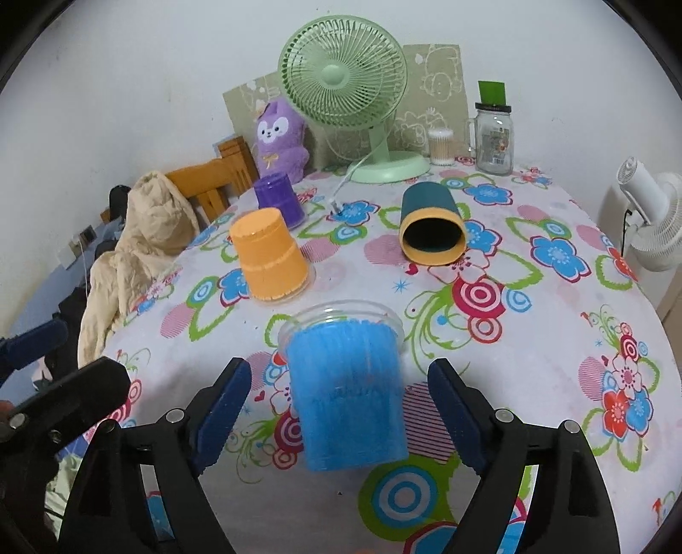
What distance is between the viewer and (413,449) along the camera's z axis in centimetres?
13.4

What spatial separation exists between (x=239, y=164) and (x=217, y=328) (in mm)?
538

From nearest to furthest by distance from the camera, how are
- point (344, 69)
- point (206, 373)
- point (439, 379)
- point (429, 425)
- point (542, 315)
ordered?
point (439, 379) → point (429, 425) → point (542, 315) → point (206, 373) → point (344, 69)

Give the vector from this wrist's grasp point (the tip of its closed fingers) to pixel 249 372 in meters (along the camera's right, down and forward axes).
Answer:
(-0.043, 0.001, -0.016)

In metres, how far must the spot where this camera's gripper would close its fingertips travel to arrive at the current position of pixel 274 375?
0.091

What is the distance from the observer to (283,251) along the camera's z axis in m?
0.238

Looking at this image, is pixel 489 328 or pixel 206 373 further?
pixel 206 373

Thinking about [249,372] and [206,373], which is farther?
[206,373]

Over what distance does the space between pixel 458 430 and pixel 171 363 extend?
268 mm

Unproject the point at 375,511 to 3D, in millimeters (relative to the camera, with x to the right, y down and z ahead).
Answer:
(21, 124, 109)

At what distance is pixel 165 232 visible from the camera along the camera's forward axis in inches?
24.72

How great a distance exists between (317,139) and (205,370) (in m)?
0.587

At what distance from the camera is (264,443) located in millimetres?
156

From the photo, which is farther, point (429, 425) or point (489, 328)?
point (489, 328)

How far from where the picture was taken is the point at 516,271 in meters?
0.217

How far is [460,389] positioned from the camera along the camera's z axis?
8.6cm

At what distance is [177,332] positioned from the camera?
0.264 m

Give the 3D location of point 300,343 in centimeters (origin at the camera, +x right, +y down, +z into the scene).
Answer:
(-1.9, 2.6, 13.1)

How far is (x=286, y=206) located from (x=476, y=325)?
0.955ft

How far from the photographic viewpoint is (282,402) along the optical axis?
17.8cm

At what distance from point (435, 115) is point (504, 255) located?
0.429 m

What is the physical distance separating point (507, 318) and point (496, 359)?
0.042 metres

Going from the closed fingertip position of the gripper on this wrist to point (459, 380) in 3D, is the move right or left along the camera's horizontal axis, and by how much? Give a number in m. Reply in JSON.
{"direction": "right", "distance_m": 0.047}

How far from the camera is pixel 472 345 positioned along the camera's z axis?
176mm

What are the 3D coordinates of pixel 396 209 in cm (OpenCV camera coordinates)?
(8.3, -11.8, 35.7)

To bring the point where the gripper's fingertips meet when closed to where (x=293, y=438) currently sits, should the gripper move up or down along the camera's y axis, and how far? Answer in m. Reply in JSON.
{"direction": "down", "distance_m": 0.062}

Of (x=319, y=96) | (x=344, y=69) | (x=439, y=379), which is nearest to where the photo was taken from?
(x=439, y=379)
